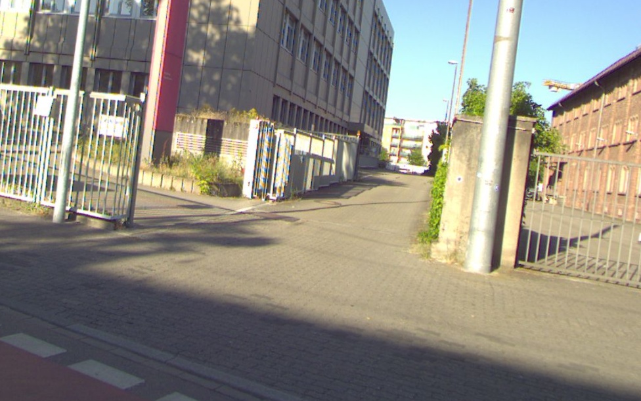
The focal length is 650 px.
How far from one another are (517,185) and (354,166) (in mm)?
21615

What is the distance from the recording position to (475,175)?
11.4 metres

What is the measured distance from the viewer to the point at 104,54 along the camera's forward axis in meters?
35.9

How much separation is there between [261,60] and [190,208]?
2389cm

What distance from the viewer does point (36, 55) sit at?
36.9m

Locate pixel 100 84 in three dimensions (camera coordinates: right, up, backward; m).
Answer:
(-13.16, 6.67, -37.11)

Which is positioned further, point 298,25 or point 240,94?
point 298,25

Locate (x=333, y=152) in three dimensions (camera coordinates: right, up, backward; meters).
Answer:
(0.48, 1.88, -26.32)

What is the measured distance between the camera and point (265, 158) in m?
17.6

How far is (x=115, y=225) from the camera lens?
31.3 ft

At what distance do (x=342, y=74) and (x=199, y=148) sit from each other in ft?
151

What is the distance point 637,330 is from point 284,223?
688 centimetres

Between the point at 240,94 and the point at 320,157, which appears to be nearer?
the point at 320,157

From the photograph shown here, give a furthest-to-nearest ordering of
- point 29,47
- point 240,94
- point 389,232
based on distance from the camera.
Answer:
point 29,47
point 240,94
point 389,232

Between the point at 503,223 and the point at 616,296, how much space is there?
1.87 m

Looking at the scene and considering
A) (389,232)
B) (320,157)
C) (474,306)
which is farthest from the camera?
(320,157)

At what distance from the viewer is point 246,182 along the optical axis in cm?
1733

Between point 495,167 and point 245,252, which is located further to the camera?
point 495,167

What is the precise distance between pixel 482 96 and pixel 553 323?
243 inches

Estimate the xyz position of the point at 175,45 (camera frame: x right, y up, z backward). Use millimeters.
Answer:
(-3939, 4042, -17066)

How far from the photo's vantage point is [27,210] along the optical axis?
383 inches

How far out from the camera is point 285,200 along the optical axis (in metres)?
18.1

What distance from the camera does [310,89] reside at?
5026 centimetres
